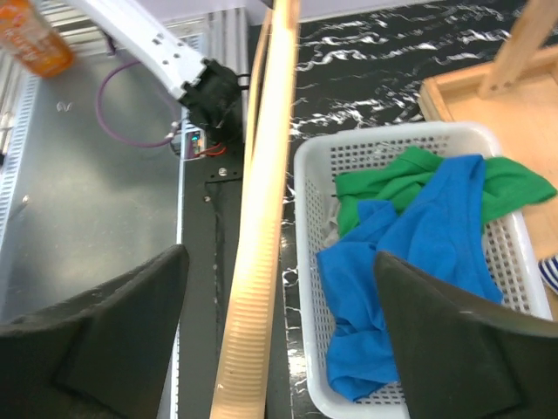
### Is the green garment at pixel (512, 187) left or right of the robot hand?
right

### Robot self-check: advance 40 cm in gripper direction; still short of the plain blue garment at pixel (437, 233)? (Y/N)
N

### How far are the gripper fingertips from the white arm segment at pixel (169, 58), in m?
0.417 m

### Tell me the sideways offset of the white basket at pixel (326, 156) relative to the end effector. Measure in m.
right 0.066 m

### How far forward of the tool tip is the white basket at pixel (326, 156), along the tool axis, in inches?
11.6 in

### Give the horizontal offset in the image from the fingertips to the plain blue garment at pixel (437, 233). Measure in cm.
right 17.9 cm

